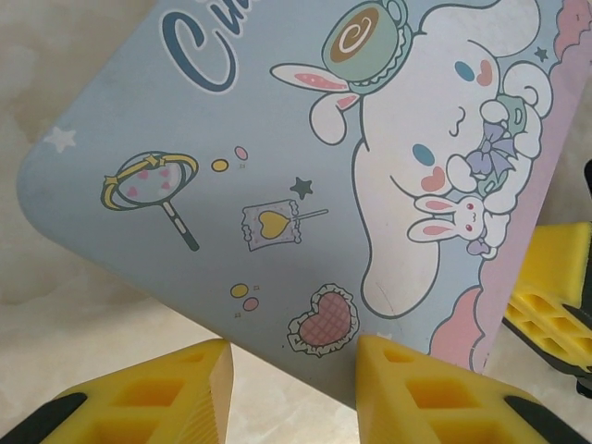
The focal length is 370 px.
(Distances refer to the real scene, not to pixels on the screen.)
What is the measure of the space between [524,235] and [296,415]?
0.113 meters

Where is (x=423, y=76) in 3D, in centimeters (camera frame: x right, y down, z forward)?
(4.3, -4.7, 11.5)

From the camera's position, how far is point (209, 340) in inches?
3.44

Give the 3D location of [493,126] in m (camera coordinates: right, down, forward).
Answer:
(0.069, -0.033, 0.122)

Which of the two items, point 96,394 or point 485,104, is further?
point 485,104

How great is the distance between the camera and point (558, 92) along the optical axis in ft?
0.426

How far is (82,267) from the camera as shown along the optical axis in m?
0.139

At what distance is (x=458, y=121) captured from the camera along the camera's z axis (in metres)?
0.118

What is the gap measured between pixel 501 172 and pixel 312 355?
86 millimetres

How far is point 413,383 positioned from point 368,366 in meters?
0.011

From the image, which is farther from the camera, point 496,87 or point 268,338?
point 496,87

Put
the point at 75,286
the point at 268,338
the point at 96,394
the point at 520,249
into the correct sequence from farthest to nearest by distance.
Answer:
the point at 75,286, the point at 520,249, the point at 268,338, the point at 96,394

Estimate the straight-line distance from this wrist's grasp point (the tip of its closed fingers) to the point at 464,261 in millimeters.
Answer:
60

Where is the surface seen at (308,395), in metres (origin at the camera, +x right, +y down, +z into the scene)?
(0.008, 0.074, 0.157)

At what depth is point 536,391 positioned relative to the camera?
0.190 meters

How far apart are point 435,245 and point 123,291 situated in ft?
0.378

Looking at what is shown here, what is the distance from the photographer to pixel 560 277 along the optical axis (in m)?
0.135

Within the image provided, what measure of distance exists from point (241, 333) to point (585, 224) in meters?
0.134

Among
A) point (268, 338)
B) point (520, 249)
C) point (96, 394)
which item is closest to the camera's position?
point (96, 394)

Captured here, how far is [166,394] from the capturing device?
7.2cm

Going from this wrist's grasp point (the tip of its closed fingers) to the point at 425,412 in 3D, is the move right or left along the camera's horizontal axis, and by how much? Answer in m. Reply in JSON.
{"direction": "right", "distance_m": 0.021}

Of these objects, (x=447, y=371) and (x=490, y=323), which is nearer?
(x=447, y=371)

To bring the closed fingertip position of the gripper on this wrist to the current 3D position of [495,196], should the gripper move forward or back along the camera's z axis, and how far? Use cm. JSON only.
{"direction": "forward", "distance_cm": 2.3}

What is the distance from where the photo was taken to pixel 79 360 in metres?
0.134

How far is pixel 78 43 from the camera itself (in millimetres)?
148

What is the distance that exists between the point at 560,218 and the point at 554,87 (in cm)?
11.2

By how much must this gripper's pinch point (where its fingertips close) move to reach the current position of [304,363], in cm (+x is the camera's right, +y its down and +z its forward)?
(0.3, 0.2, 0.0)
